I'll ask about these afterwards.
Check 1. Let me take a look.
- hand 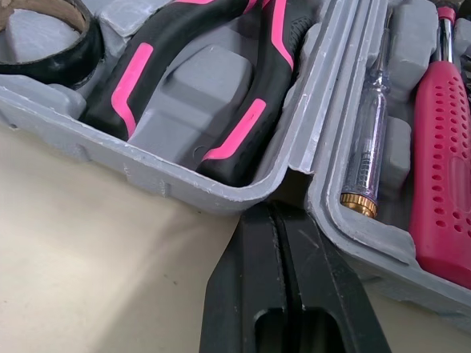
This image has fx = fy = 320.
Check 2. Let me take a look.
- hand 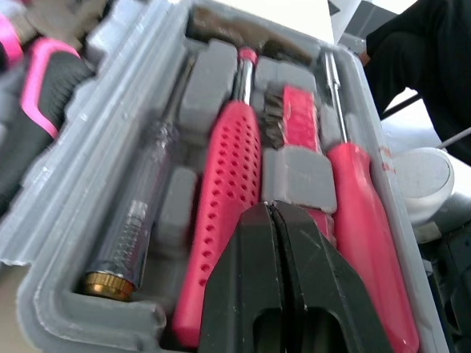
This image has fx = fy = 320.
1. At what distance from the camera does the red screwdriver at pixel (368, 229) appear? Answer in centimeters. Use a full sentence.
The distance between the lens and the red screwdriver at pixel (368, 229) is 11.1 cm.
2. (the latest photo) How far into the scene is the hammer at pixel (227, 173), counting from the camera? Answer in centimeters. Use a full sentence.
The camera sees the hammer at pixel (227, 173) at a depth of 11.0 cm.
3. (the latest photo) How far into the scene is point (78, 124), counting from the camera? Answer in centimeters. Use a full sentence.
As far as I can tell, point (78, 124) is 9.9 cm from the camera.
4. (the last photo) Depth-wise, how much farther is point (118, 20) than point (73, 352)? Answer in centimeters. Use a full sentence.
Behind point (73, 352), at a greater camera distance, sits point (118, 20), by 7.4 cm.
